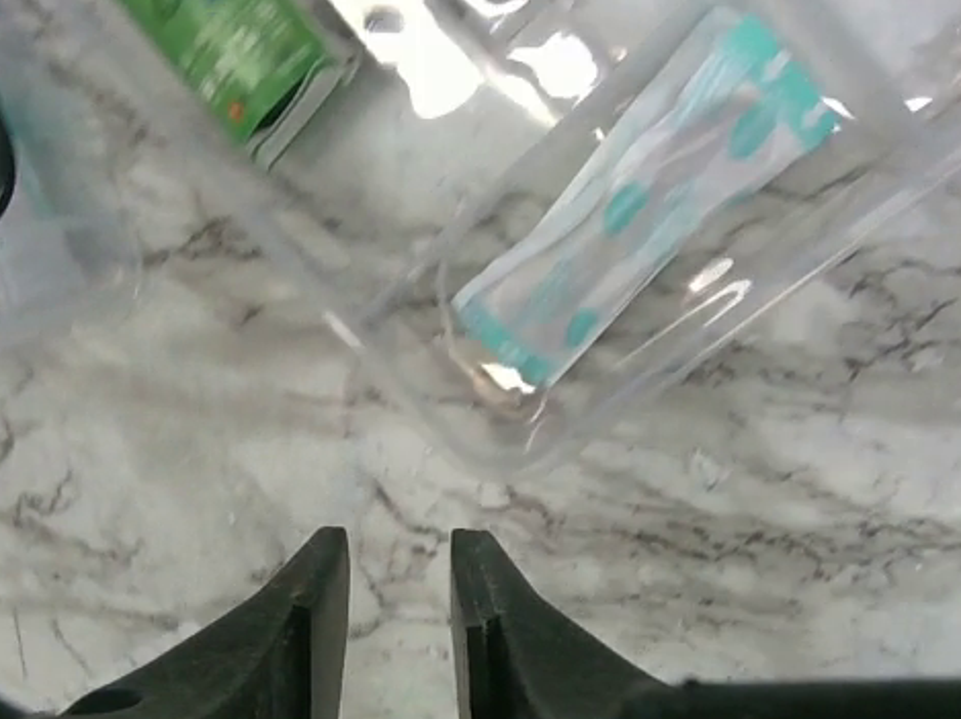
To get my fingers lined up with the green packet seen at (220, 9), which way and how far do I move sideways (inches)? 1.5 inches left
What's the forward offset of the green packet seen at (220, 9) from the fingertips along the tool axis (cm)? 10.6 centimetres
